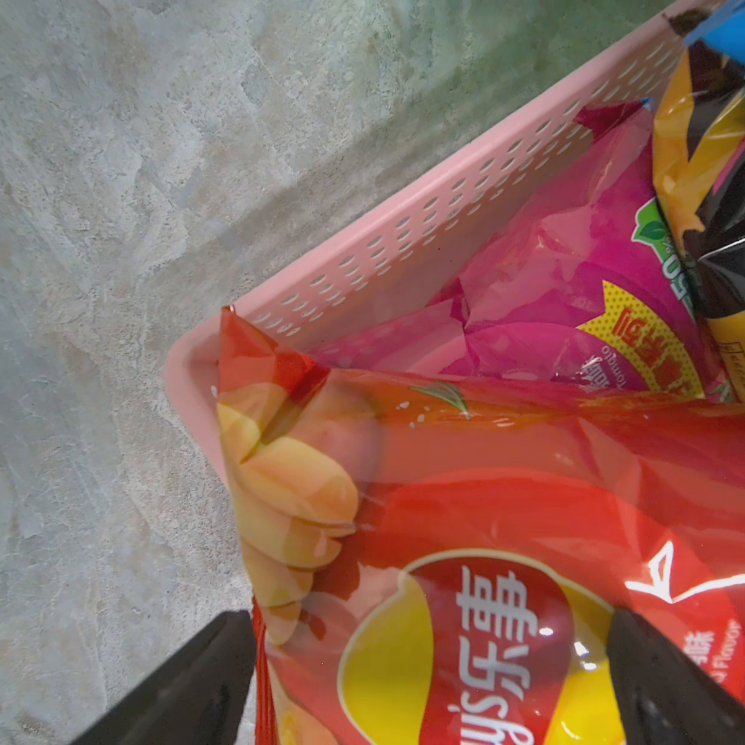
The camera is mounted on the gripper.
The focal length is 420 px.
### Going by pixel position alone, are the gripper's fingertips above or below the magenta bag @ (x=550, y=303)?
below

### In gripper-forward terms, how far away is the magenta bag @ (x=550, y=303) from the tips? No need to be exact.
approximately 9 centimeters

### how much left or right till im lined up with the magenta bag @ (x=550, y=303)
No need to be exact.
right: 4 centimeters

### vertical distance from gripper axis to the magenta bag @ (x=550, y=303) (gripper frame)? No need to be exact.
up: 4 centimeters

